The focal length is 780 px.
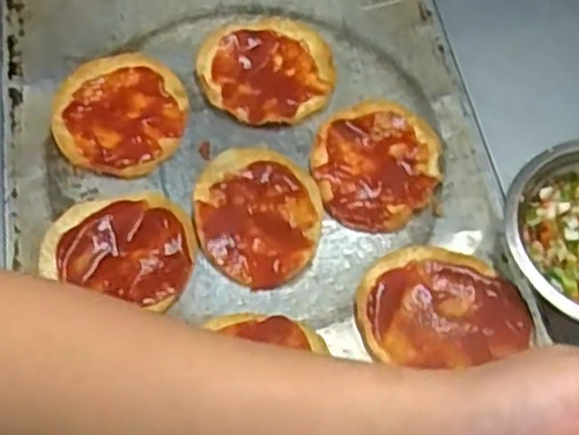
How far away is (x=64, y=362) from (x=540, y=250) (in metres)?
0.320

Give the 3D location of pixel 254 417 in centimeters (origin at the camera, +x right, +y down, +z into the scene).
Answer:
(-1.3, 7.6, 29.7)

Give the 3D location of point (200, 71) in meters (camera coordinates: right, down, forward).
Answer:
(-0.066, -0.108, 0.575)

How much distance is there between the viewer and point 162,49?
0.599 m

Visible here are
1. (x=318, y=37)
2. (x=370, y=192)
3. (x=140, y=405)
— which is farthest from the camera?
(x=318, y=37)

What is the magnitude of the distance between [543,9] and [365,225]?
269 mm

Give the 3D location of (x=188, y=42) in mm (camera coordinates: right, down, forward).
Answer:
(-78, -135, 602)

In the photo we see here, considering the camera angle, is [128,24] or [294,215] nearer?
[294,215]

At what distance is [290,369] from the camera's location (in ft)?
0.988

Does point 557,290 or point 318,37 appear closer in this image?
point 557,290

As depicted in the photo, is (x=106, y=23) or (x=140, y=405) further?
(x=106, y=23)

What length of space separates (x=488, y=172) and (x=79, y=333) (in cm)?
33.2

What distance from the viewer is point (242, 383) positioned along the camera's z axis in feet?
0.977

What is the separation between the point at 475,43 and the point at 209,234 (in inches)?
10.90

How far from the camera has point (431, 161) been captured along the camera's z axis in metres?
0.543

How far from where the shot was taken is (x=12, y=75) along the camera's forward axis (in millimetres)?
566

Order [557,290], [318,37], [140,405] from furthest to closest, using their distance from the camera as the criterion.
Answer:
[318,37]
[557,290]
[140,405]

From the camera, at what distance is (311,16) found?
61.9 cm

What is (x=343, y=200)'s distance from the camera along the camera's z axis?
1.746ft

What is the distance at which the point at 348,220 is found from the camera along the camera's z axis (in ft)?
1.732

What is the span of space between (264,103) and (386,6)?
0.455ft

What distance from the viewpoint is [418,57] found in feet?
1.944

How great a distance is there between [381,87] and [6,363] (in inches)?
14.67
